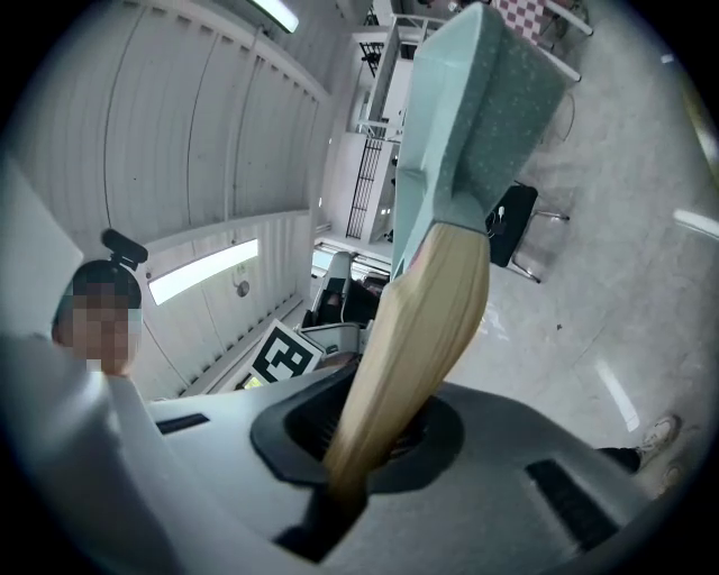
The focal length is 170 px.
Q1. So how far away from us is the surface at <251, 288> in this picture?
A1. Approximately 2358 mm.

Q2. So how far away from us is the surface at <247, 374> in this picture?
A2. Approximately 2309 mm.

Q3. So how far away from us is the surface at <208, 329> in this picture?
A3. Approximately 1713 mm.

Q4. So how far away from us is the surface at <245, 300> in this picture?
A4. Approximately 2308 mm.

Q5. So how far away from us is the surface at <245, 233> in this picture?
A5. Approximately 1921 mm.

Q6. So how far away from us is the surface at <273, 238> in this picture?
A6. Approximately 2505 mm.

